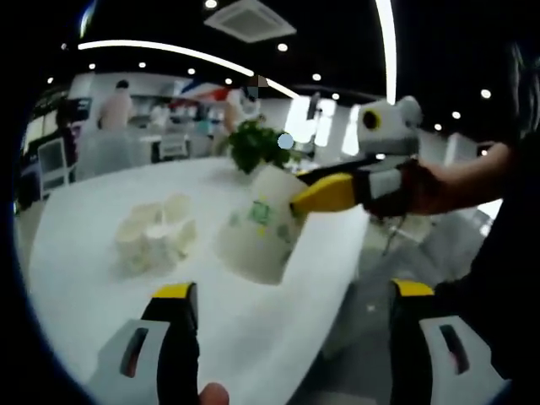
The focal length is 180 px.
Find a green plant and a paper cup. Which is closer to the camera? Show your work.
Green plant: at (254, 143), depth ≈ 73.4 cm
Paper cup: at (256, 242), depth ≈ 12.7 cm
Compare the depths: 12.7 < 73.4
Closer to the camera: paper cup
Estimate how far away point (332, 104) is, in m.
4.627
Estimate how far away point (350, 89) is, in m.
3.783
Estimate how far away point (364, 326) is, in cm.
23.5
